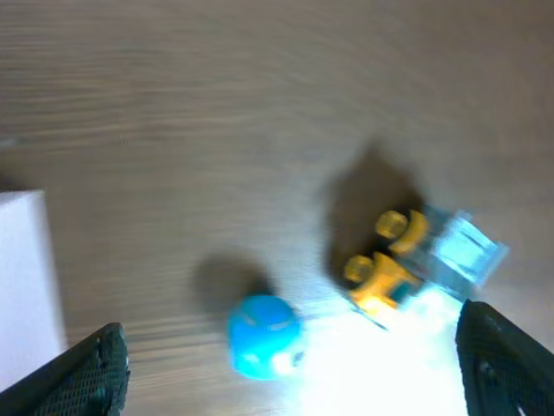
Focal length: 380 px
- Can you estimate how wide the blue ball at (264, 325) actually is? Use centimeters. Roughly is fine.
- Roughly 5cm.
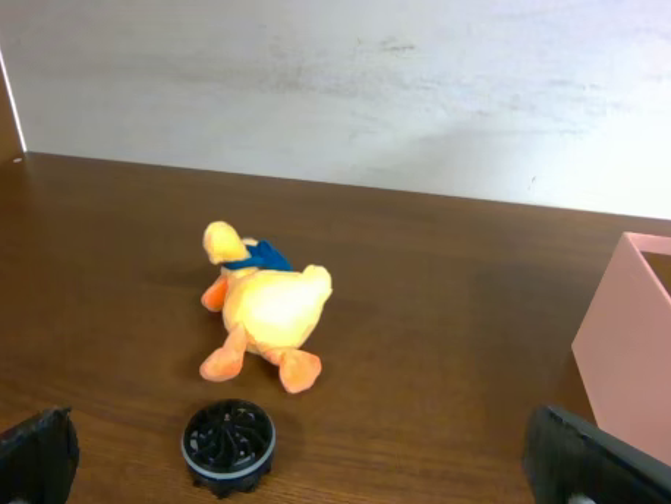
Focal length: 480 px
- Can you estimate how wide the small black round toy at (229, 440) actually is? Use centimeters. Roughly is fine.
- Roughly 5cm.
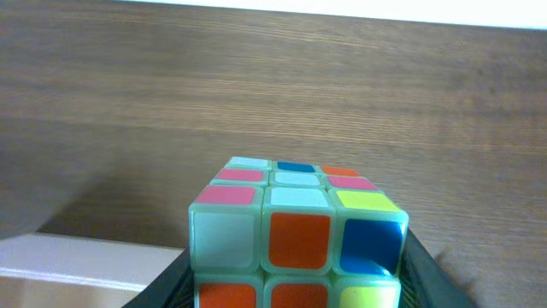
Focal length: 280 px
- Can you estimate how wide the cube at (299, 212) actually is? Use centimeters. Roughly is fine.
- Roughly 2cm.
